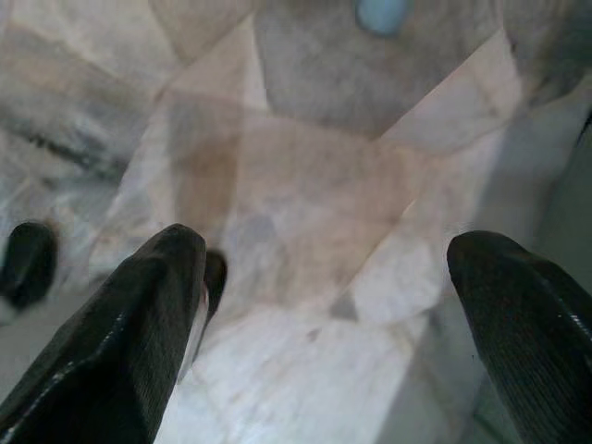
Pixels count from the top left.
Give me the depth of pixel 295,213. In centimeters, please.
About 66.7 cm.
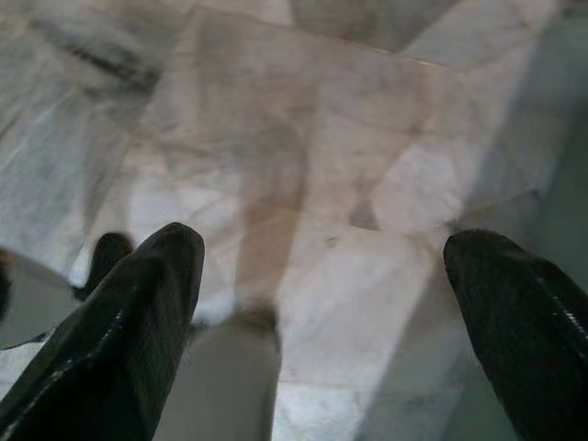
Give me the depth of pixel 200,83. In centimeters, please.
About 67.9 cm.
